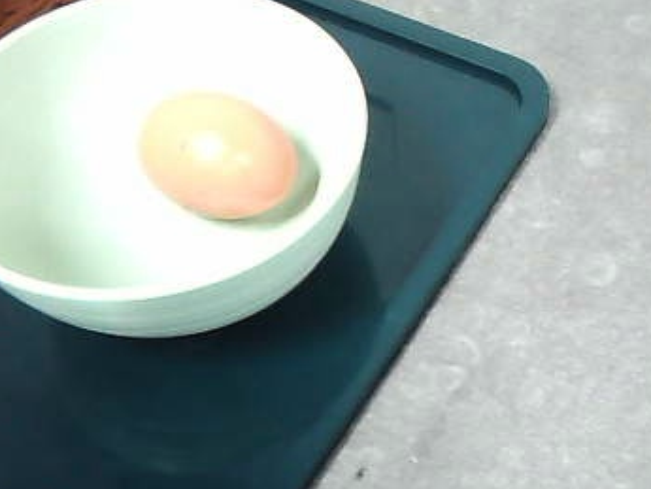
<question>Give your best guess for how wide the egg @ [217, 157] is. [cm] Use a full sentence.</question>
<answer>The width across the egg @ [217, 157] works out to 5.1 cm.</answer>
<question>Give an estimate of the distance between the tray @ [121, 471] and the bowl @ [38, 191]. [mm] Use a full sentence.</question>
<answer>Taking depth into account, the tray @ [121, 471] and the bowl @ [38, 191] are 97 mm apart.</answer>
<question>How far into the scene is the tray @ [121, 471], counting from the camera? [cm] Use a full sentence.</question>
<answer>The tray @ [121, 471] appears at a camera distance of 26.7 cm.</answer>
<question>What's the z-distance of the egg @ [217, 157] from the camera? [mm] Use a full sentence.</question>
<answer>The egg @ [217, 157] sits 276 mm from the camera.</answer>
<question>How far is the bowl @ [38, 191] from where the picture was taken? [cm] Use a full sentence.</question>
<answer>The range from the camera to the bowl @ [38, 191] is 28.3 cm.</answer>
